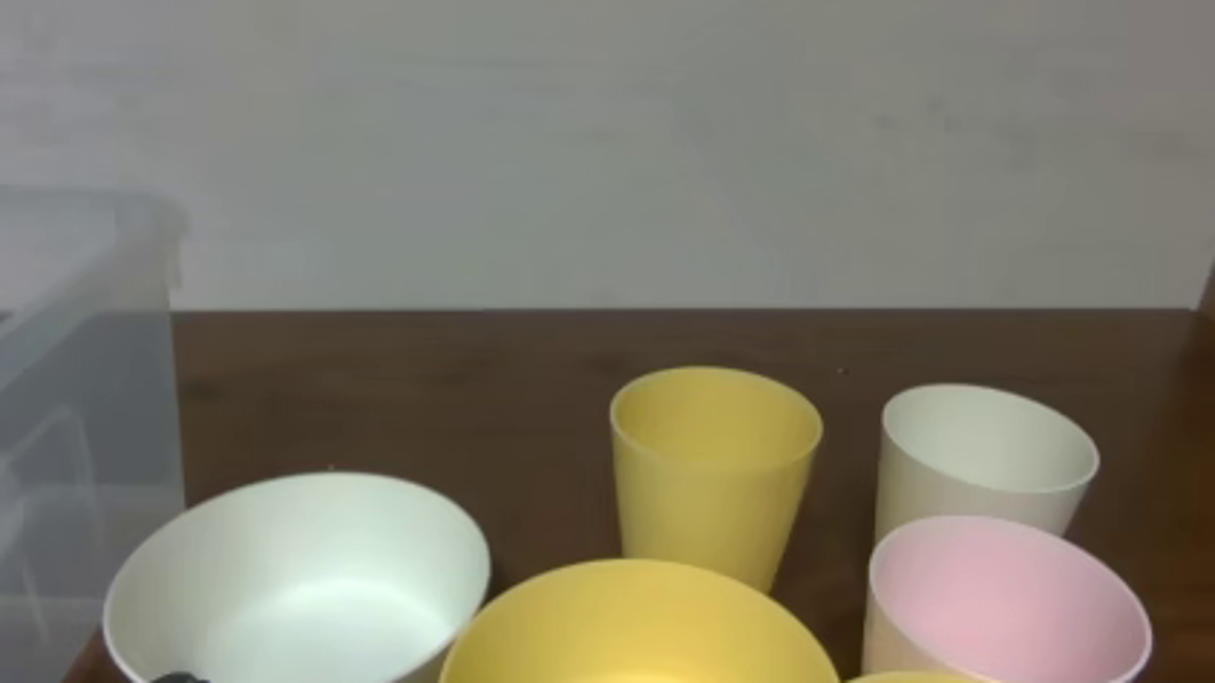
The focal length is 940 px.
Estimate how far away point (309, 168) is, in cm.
55.9
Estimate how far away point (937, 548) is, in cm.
30.2
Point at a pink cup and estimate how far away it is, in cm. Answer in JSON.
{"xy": [1003, 609], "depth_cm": 30.7}
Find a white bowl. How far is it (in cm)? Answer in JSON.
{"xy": [300, 595], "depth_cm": 35.6}
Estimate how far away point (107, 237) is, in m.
0.345
